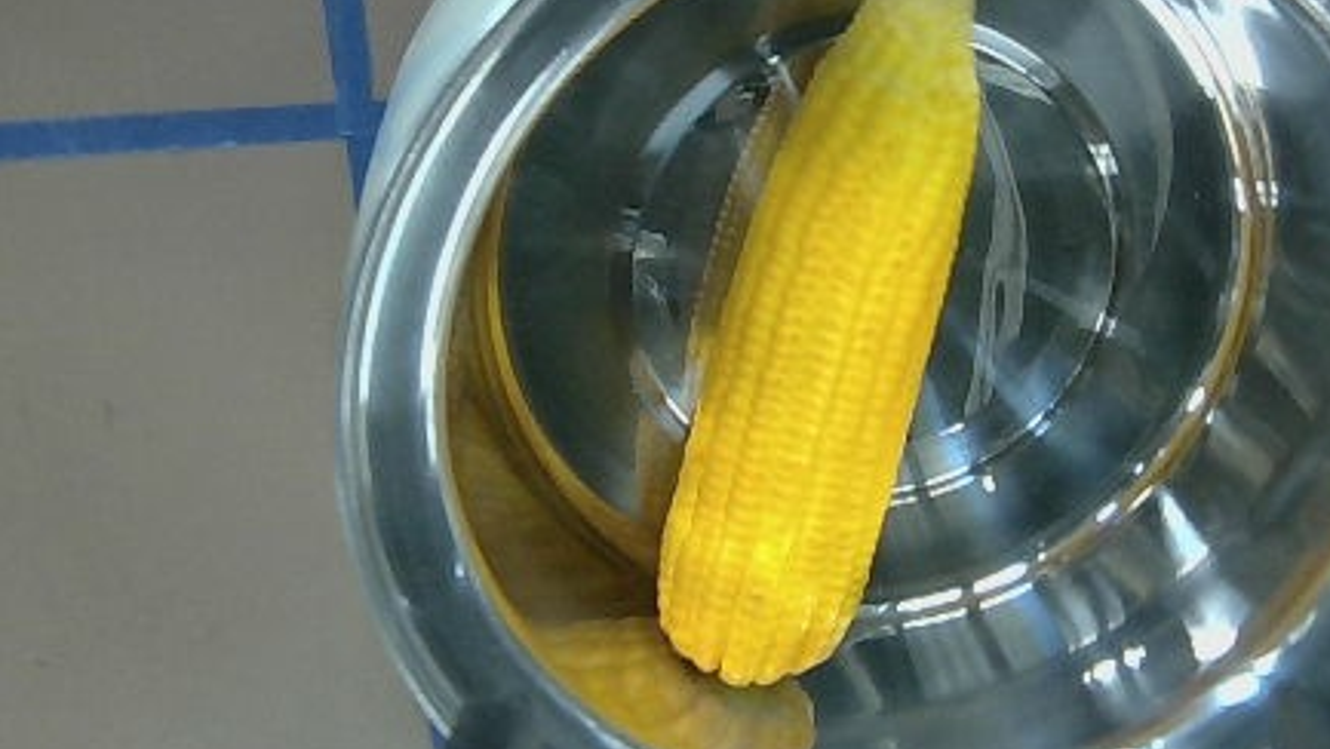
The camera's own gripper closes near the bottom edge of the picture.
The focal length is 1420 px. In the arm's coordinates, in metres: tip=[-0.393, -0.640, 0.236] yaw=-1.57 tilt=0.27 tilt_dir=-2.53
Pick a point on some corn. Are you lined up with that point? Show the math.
Corn: pixel (815, 363)
Spot straight below the gripper: (712, 224)
Gap right in the picture ≈ 0.016 m
Gap up in the picture ≈ -0.018 m
Picture right, in the arm's axes = (cos(yaw), sin(yaw)) = (cos(-1.57), sin(-1.57)) = (0.001, -1.000)
Picture up, in the arm's axes = (-sin(yaw), cos(yaw)) = (1.000, 0.001)
Move = gap right × picture right + gap up × picture up = 0.016 × (0.001, -1.000) + (-0.018) × (1.000, 0.001) = (-0.018, -0.016) m
New position = tip + move = (-0.393, -0.640) + (-0.018, -0.016) = (-0.411, -0.656) m
Length of the move = √((-0.018)² + (-0.016)²) = 0.024 m
Lined up (within 0.02 m)? 0.024 ≥ 0.02, so no
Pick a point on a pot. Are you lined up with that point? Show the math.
Pot: pixel (1211, 465)
Spot straight below the gripper: (712, 224)
Gap right in the picture ≈ 0.115 m
Gap up in the picture ≈ -0.057 m
Picture right, in the arm's axes = (cos(yaw), sin(yaw)) = (cos(-1.57), sin(-1.57)) = (0.001, -1.000)
Picture up, in the arm's axes = (-sin(yaw), cos(yaw)) = (1.000, 0.001)
Move = gap right × picture right + gap up × picture up = 0.115 × (0.001, -1.000) + (-0.057) × (1.000, 0.001) = (-0.057, -0.115) m
New position = tip + move = (-0.393, -0.640) + (-0.057, -0.115) = (-0.450, -0.755) m
Length of the move = √((-0.057)² + (-0.115)²) = 0.128 m
Lined up (within 0.02 m)? 0.128 ≥ 0.02, so no
